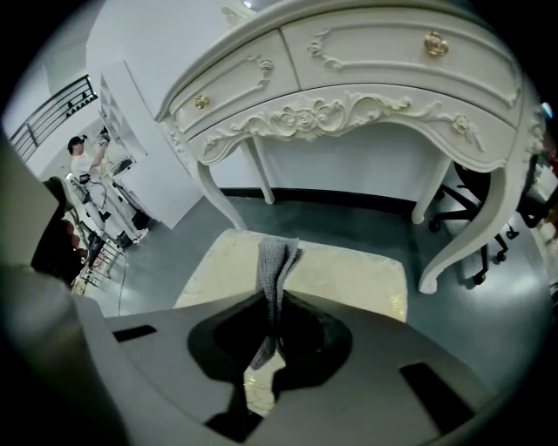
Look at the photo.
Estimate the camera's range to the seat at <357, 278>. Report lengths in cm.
14.2 centimeters
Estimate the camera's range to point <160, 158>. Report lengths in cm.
100.6 centimeters
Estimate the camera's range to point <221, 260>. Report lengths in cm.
22.3 centimeters
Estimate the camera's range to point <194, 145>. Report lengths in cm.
32.9 centimeters
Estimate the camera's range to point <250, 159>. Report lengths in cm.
72.3 centimeters
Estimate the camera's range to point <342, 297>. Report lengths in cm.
13.4 centimeters
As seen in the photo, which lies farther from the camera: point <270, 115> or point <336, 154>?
point <336, 154>
